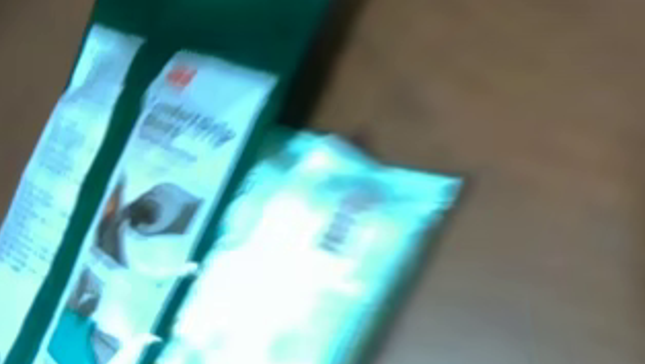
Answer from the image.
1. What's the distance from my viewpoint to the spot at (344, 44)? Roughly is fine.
260 millimetres.
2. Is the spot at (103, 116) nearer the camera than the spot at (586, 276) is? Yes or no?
No.
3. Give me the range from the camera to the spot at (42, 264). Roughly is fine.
293 millimetres.
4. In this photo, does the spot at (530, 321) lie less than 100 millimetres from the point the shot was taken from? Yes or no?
No.
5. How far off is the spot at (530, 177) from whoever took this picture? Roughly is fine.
211 millimetres.
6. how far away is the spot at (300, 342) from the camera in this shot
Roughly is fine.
212 millimetres.
